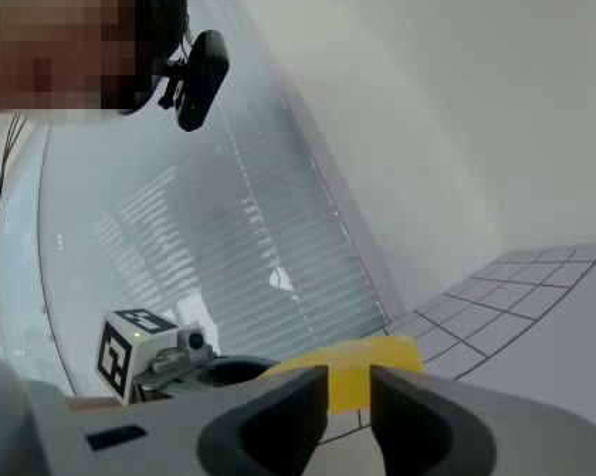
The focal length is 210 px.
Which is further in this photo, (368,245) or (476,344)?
(368,245)

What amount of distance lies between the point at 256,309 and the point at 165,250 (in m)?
0.264

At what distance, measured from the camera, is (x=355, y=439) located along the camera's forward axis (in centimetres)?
13.0

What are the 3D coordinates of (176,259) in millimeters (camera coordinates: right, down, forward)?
(-278, 44, 479)

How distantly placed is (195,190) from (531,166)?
2.123 ft

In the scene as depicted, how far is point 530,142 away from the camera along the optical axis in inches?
7.43

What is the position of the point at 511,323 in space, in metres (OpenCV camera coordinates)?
(0.212, 0.083, 0.137)

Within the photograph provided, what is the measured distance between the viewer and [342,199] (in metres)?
0.397

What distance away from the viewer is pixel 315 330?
393 mm

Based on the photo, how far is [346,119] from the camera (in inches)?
16.67

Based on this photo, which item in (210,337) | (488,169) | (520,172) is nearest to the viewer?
(520,172)

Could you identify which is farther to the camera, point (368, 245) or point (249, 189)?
point (249, 189)

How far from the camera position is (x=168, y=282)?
477 mm

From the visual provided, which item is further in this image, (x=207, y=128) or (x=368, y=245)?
(x=207, y=128)

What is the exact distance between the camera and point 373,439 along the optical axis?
120 mm

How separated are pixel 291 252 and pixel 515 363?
38.2 centimetres

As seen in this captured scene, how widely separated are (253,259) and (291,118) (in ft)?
1.049

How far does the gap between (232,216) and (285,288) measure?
0.191m

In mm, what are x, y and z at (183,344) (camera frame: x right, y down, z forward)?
(-115, 99, 189)

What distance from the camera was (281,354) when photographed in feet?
1.310

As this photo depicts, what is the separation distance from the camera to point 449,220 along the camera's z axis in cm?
35.0

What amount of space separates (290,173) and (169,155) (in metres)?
0.337

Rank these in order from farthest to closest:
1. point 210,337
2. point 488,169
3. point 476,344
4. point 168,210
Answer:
point 168,210, point 210,337, point 488,169, point 476,344
